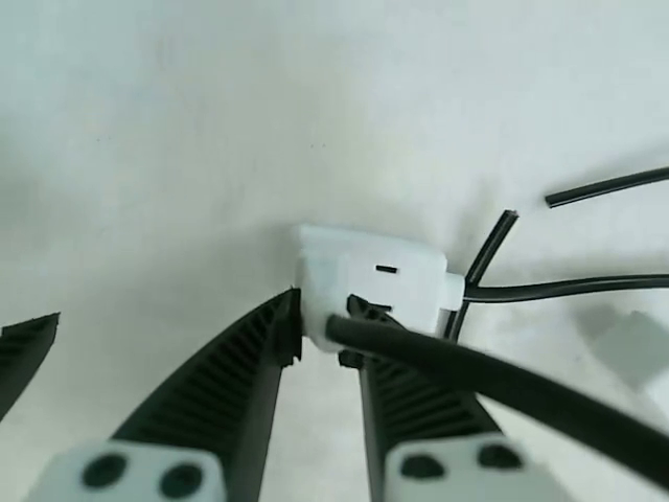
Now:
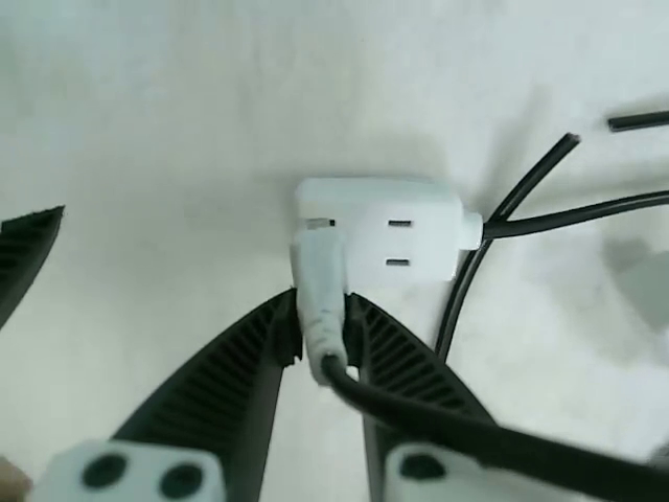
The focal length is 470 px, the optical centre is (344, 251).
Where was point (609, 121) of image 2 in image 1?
[546, 198]
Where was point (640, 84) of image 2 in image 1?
[567, 166]
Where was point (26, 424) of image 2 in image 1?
out of view
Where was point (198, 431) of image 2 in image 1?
on the gripper
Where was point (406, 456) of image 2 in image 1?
on the gripper
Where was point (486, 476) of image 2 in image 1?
on the gripper
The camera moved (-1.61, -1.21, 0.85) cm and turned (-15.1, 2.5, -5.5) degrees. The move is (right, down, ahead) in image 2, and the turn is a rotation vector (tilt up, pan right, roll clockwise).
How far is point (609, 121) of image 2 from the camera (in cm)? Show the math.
Same point in image 1: (546, 198)
Lens distortion: small
Corrected for the turn = (546, 198) rotated by (15.1, -2.5, 5.5) degrees = (544, 88)
Shift in x = 544 - 609 = -65 px
Pixels from centre = 544 - 344 = 200 px
Depth = (focal length × move right - pixels from centre × move ahead) / shift = (470 × (-1.61) - 200 × 0.85) / (-65) = (-756.7 - 170) / (-65) = -926.7 / (-65) = 14.3 cm
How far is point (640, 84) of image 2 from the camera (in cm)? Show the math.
Same point in image 1: (567, 166)
Lens distortion: small
Corrected for the turn = (567, 166) rotated by (15.1, -2.5, 5.5) degrees = (573, 55)
Shift in x = 573 - 640 = -67 px
Pixels from centre = 573 - 344 = 229 px
Depth = (focal length × move right - pixels from centre × move ahead) / shift = (470 × (-1.61) - 229 × 0.85) / (-67) = (-756.7 - 194.65) / (-67) = -951.35 / (-67) = 14.2 cm
